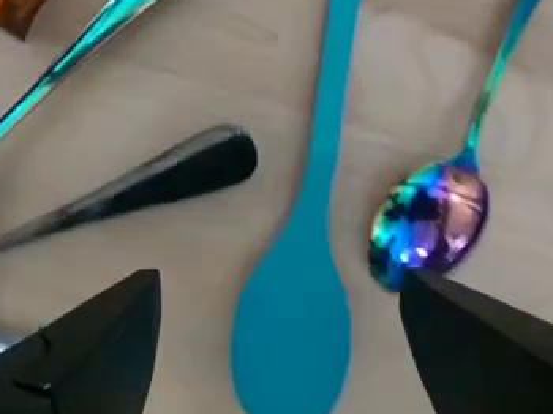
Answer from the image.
For a vector drawn from the black-handled utensil at (119, 198) to the teal spoon at (331, 150) in image coordinates, does its horizontal component point right or left?

right

If a detector's box slid from the teal spoon at (331, 150) onto the black-handled utensil at (119, 198) by mistake, did it slide right or left?

left

